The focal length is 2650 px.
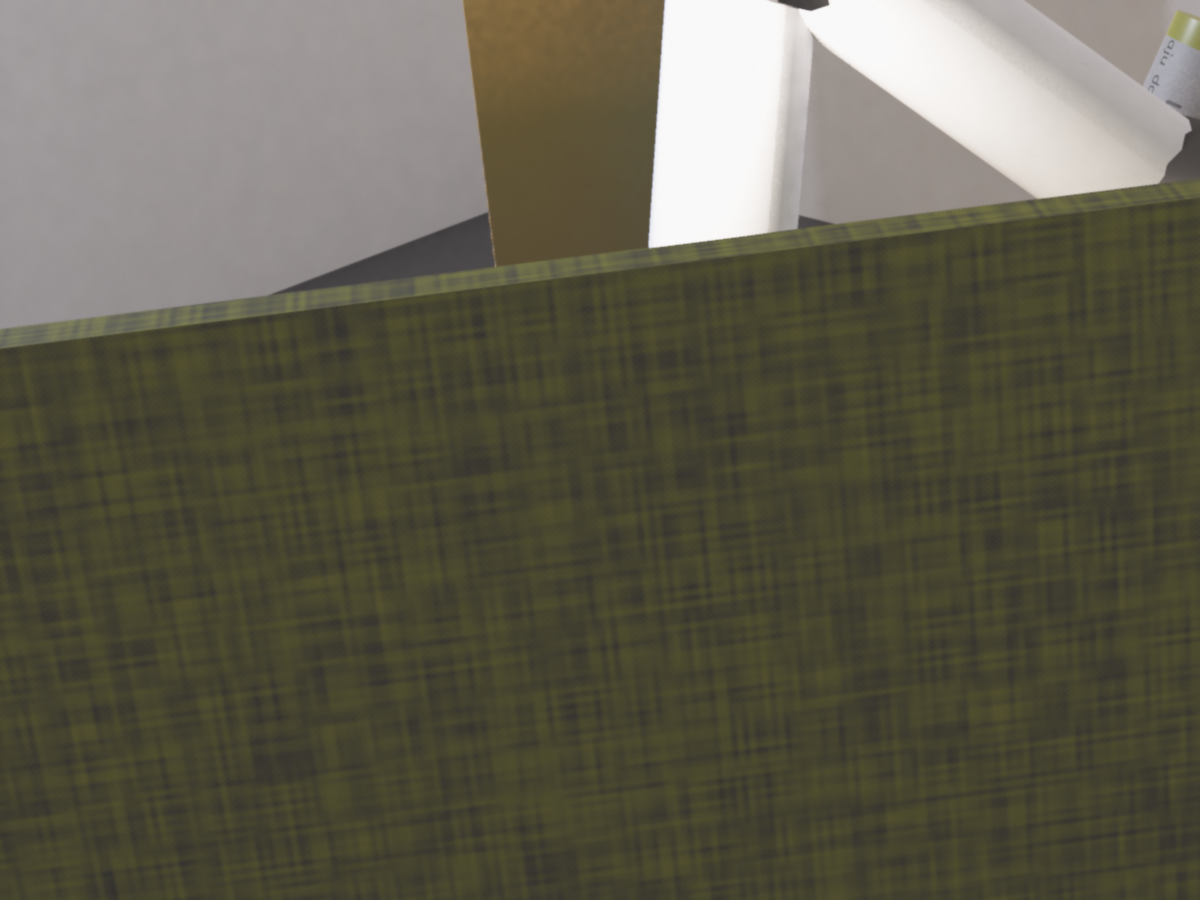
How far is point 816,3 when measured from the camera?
1294 millimetres

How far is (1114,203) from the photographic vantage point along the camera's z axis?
0.946 meters

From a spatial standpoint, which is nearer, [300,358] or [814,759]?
[300,358]

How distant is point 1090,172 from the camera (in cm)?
131.5

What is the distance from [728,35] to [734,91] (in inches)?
1.09

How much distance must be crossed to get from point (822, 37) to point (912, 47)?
0.155ft

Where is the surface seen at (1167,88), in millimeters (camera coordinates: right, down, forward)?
(331, -211, 1541)

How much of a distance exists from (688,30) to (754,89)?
0.044 m

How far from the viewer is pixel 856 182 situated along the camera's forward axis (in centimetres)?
458.0

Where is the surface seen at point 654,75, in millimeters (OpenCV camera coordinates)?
(59, -405, 2862)

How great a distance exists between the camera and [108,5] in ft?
13.986

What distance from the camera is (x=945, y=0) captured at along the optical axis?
1.297 metres

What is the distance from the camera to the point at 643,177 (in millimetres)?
2907

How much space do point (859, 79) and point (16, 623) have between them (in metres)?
3.646

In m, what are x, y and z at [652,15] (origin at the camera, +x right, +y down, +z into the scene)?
(0.056, -0.466, 2.835)

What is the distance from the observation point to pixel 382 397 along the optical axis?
3.102ft

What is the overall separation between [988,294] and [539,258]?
78.76 inches

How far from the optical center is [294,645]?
98.2cm

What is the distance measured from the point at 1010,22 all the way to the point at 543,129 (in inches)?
62.91

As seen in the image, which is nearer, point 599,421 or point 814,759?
point 599,421
